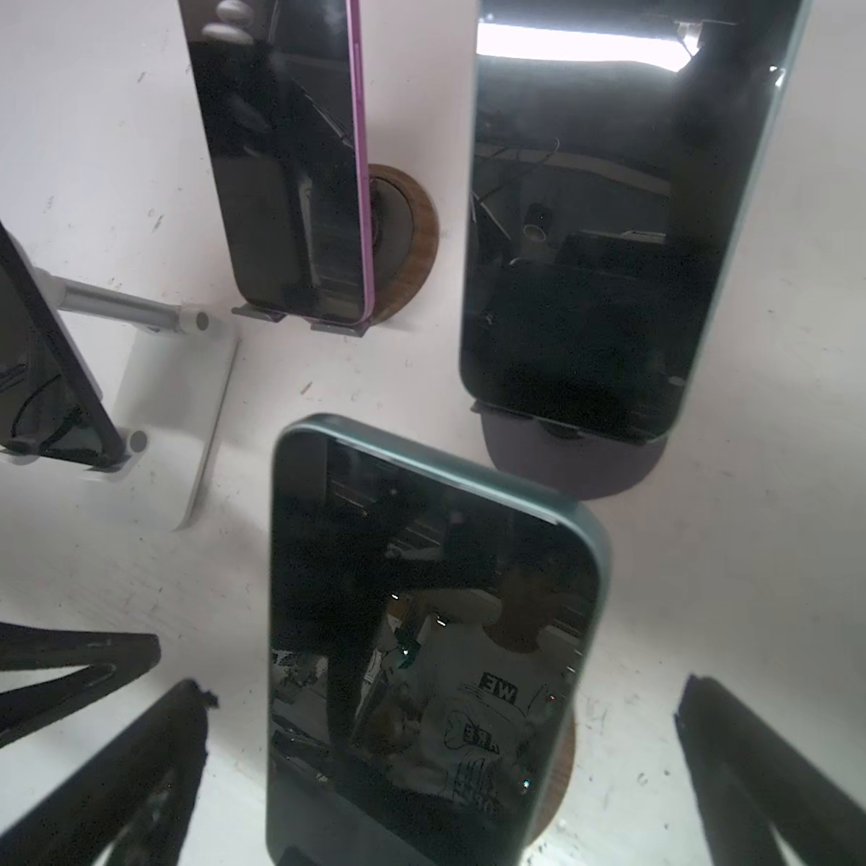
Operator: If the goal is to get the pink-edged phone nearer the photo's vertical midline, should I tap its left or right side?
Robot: left
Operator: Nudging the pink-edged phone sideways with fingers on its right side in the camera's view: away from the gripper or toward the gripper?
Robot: away from the gripper
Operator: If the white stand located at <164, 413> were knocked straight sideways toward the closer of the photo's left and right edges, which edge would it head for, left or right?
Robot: left
